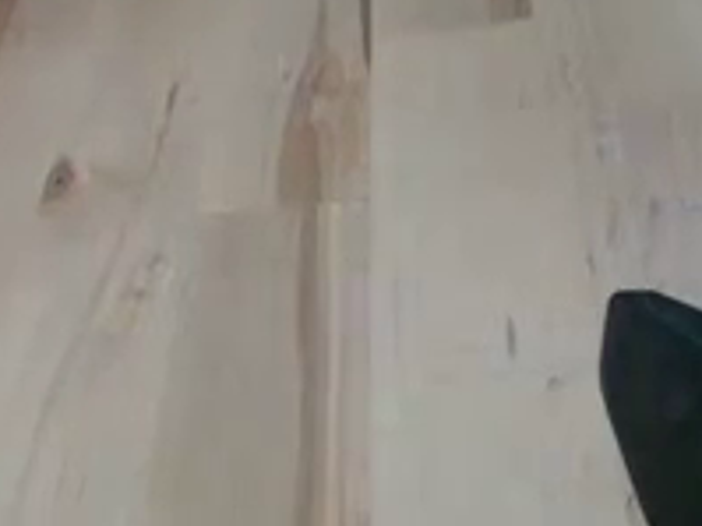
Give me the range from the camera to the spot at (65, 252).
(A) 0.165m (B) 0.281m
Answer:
(B)
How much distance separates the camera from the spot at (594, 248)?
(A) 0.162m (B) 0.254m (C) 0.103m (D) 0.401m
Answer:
(B)
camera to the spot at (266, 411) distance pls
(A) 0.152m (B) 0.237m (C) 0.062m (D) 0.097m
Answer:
(B)
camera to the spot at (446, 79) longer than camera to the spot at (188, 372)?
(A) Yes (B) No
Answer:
(A)
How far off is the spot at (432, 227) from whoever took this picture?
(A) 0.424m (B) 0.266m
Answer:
(B)
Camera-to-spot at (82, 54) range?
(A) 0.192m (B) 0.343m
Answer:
(B)
